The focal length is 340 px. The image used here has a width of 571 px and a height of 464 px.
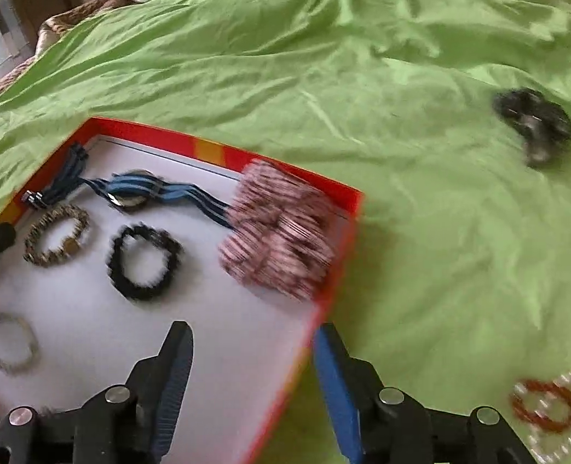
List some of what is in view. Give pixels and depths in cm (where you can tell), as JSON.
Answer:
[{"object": "lime-green bedsheet", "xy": [450, 249], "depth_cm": 22.8}, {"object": "blue-striped strap watch", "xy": [138, 194], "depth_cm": 24.2}, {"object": "red-rimmed white cardboard tray", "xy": [302, 337]}, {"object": "red-and-white gingham fabric scrunchie", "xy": [280, 238], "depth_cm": 19.4}]

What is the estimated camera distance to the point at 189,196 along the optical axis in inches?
9.47

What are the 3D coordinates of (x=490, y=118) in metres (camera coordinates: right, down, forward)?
(0.238, -0.130, 0.318)

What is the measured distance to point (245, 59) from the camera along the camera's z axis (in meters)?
0.372

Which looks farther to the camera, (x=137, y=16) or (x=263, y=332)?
(x=137, y=16)

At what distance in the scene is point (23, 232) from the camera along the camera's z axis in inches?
9.13

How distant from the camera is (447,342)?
0.189 meters

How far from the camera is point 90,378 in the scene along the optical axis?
0.170 meters

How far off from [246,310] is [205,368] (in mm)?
44

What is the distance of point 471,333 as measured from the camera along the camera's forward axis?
191 millimetres

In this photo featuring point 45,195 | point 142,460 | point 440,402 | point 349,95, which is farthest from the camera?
point 349,95

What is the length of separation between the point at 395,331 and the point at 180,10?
1.570ft

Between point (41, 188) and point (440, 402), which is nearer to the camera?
point (440, 402)

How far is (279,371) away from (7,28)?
1147 millimetres

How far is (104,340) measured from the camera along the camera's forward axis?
0.609ft

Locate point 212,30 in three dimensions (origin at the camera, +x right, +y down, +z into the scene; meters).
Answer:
(-0.088, -0.263, 0.375)

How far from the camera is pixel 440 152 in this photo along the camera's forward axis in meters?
0.284

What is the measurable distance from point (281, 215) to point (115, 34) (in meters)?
0.444
